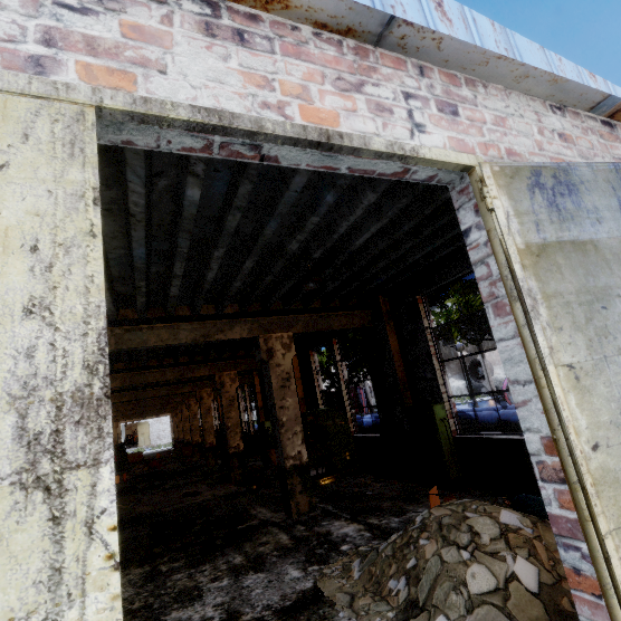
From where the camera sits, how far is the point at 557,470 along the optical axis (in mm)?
2531

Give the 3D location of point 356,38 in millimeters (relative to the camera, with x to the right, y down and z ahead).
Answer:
(359, -2125, 2868)

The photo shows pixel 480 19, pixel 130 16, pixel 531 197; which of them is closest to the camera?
pixel 130 16

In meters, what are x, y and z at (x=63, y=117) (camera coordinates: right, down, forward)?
(-1.20, -0.93, 1.74)

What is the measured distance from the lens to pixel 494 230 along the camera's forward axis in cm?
288

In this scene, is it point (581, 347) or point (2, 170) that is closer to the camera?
point (2, 170)

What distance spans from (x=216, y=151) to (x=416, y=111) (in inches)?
65.8

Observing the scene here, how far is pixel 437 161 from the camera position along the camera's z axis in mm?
2848

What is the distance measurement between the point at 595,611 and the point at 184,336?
7.10 m

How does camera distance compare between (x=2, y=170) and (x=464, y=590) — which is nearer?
(x=2, y=170)

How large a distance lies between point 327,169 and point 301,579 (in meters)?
5.05

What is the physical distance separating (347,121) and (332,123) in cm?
14

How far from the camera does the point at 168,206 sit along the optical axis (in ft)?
13.4

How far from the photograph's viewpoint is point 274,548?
19.2ft

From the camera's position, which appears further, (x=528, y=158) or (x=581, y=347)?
(x=528, y=158)

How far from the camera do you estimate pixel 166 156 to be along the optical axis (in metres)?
3.36

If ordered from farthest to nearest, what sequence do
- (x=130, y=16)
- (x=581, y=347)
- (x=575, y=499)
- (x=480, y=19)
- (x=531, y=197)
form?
(x=480, y=19) > (x=531, y=197) > (x=581, y=347) > (x=575, y=499) > (x=130, y=16)

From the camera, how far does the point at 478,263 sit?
3.04 metres

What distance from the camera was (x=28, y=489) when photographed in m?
1.27

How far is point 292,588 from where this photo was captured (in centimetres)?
448

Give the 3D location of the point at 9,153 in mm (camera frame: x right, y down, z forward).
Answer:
(-1341, -696, 1593)

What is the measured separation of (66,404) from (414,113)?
10.0ft

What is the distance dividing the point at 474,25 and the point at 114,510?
435 cm
